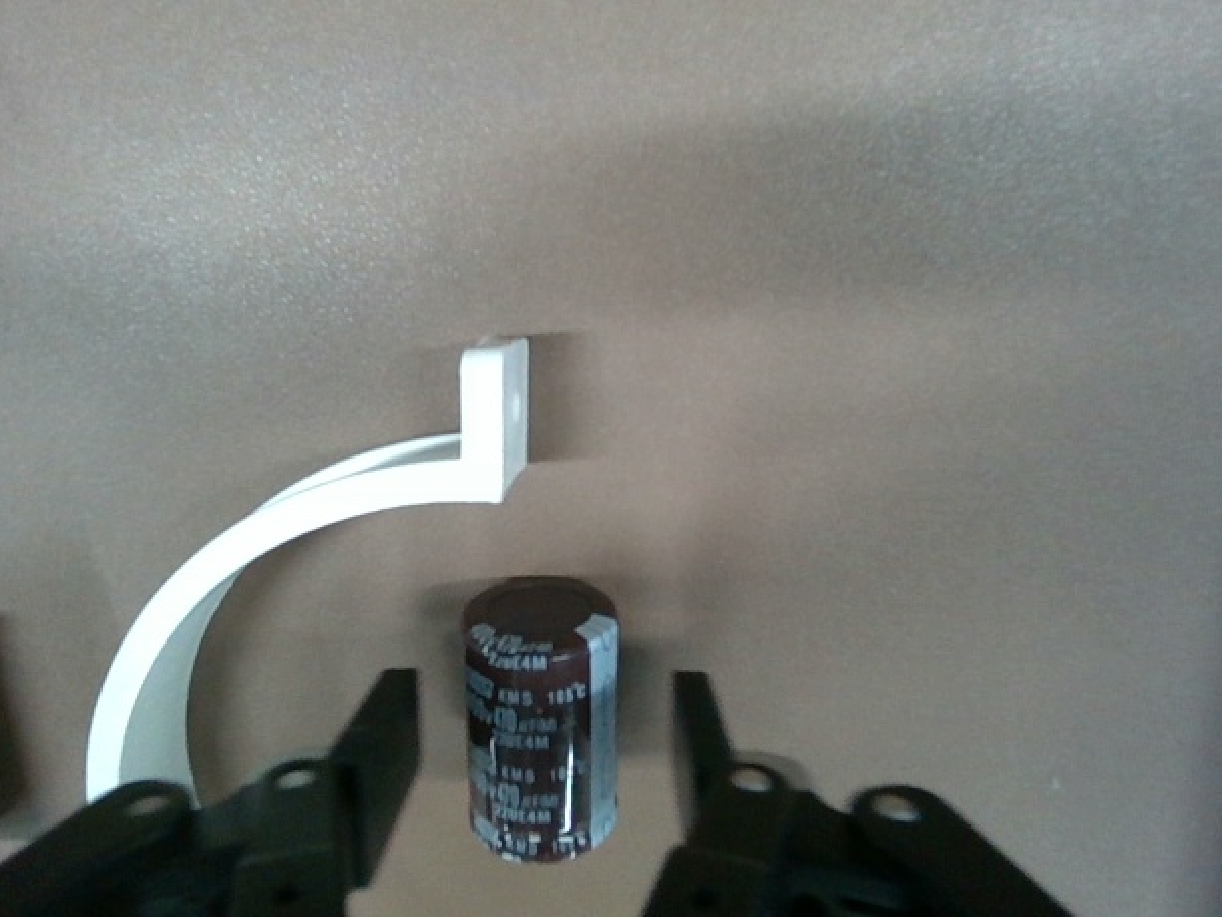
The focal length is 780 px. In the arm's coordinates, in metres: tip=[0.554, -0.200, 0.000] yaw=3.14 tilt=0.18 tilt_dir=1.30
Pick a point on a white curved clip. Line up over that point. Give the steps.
White curved clip: pixel (471, 465)
Spot straight below the gripper: (542, 737)
Offset right in the picture ~ -0.007 m
Offset up in the picture ~ 0.066 m
Picture right, in the arm's axes = (cos(yaw), sin(yaw)) = (cos(3.14), sin(3.14)) = (-1.000, 0.002)
Picture up, in the arm's axes = (-sin(yaw), cos(yaw)) = (-0.002, -1.000)
Move = offset right * picture right + offset up * picture up = -0.007 * (-1.000, 0.002) + 0.066 * (-0.002, -1.000) = (0.007, -0.066) m
Target = tip + move = (0.554, -0.200) + (0.007, -0.066) = (0.561, -0.266) m
Length of the move = sqrt(0.007**2 + (-0.066)**2) = 0.066 m
Lined up before the move (within 0.02 m)? 0.066 >= 0.02, so no
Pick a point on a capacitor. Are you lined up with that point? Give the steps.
Capacitor: pixel (541, 636)
Spot straight below the gripper: (542, 737)
Offset right in the picture ~ 0.003 m
Offset up in the picture ~ 0.034 m
Picture right, in the arm's axes = (cos(yaw), sin(yaw)) = (cos(3.14), sin(3.14)) = (-1.000, 0.002)
Picture up, in the arm's axes = (-sin(yaw), cos(yaw)) = (-0.002, -1.000)
Move = offset right * picture right + offset up * picture up = 0.003 * (-1.000, 0.002) + 0.034 * (-0.002, -1.000) = (-0.003, -0.034) m
Target = tip + move = (0.554, -0.200) + (-0.003, -0.034) = (0.551, -0.234) m
Length of the move = sqrt((-0.003)**2 + (-0.034)**2) = 0.034 m
Lined up (within 0.02 m)? 0.034 >= 0.02, so no
